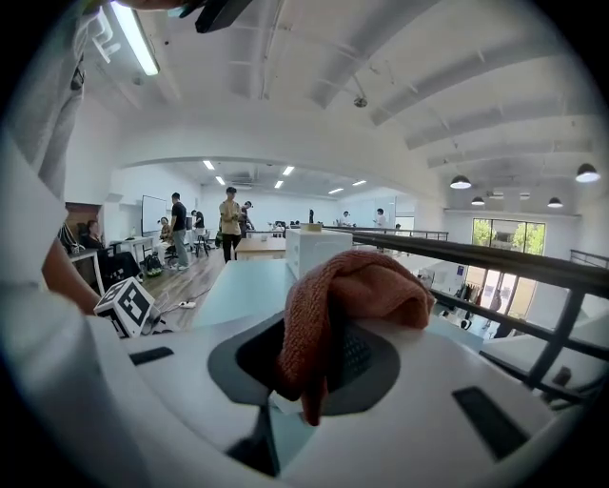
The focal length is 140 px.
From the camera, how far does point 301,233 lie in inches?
26.86

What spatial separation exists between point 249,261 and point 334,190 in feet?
16.215

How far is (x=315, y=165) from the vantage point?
2.678m

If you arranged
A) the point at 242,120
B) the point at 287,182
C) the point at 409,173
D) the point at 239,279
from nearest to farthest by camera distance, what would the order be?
the point at 239,279, the point at 242,120, the point at 409,173, the point at 287,182

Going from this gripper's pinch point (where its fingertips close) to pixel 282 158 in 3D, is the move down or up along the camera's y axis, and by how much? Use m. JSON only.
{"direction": "up", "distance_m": 1.552}

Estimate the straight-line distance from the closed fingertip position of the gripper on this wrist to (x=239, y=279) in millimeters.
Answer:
724

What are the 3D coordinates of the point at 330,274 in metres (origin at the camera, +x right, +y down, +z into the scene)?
(0.013, 0.020, 0.082)

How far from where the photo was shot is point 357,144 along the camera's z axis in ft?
9.529

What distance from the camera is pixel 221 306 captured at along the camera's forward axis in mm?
466

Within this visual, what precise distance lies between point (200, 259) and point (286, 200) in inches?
142.87

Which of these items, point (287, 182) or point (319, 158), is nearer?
point (319, 158)

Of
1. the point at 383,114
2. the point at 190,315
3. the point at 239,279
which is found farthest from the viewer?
the point at 383,114

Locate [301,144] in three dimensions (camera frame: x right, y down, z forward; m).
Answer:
(-0.128, -1.862, 2.530)

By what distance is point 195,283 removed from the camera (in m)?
2.145

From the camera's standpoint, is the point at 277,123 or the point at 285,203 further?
the point at 285,203

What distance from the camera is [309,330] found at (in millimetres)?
66

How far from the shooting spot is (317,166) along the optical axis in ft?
8.827

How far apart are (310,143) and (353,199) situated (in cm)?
328.3

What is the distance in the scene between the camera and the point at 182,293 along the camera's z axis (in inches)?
69.31

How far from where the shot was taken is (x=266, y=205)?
5463mm

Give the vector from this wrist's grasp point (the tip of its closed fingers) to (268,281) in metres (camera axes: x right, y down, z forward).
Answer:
(-0.198, 0.170, 0.622)

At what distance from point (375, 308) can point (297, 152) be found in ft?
9.858

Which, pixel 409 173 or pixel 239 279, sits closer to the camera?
pixel 239 279

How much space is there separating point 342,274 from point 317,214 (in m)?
5.490

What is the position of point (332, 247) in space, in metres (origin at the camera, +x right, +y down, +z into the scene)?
(0.129, 0.041, 0.739)

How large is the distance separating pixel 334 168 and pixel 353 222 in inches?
110.46

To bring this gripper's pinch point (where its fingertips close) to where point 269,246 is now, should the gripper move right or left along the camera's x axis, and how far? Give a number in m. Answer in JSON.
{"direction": "left", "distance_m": 0.483}
